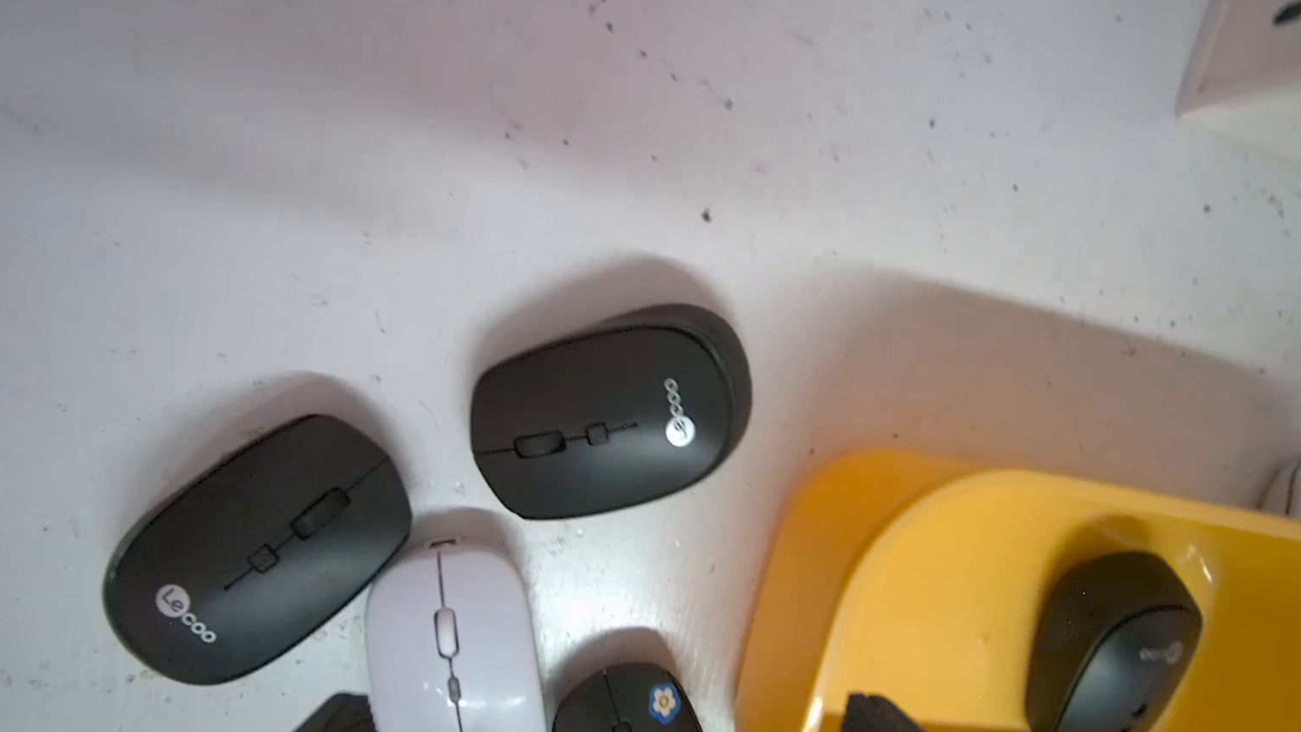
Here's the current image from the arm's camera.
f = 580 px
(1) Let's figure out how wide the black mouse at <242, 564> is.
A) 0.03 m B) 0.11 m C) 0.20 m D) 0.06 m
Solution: D
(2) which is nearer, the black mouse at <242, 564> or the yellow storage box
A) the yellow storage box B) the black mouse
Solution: B
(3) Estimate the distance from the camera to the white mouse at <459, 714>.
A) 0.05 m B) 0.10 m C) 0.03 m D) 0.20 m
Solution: D
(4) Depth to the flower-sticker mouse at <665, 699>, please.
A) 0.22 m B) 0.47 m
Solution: A
